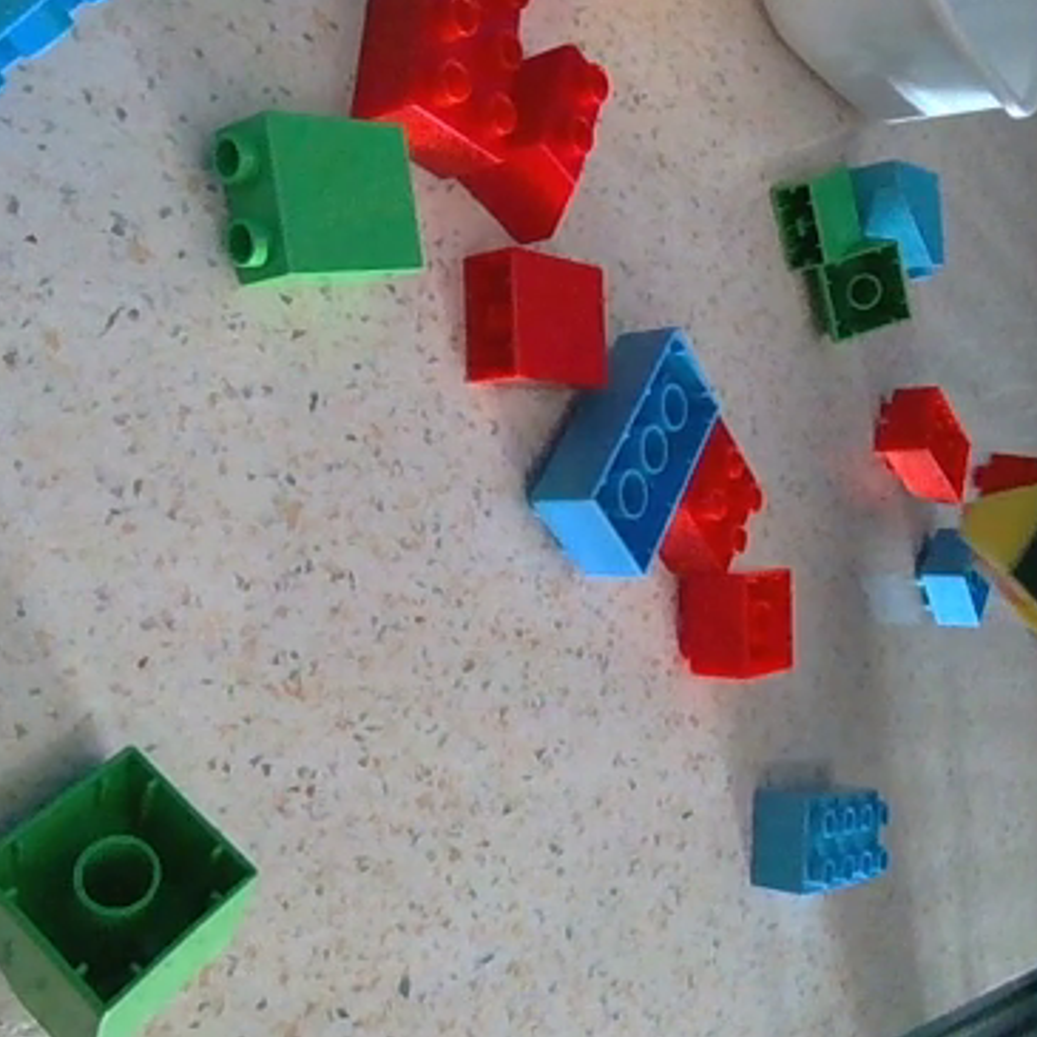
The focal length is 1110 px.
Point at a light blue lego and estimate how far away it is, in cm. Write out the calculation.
Pixel: (819, 831)
Edges: (819, 782), (819, 893)
Apparent size = 893 - 782 = 111 px
Actual size ≈ 3.6 cm
Depth = focal length · actual size / apparent size = 1110 · 3.6 / 111 = 36.0 cm
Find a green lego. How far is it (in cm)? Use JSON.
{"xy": [112, 902], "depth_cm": 17.8}
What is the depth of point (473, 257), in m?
0.27
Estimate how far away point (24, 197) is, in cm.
18.6
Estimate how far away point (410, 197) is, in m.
0.24
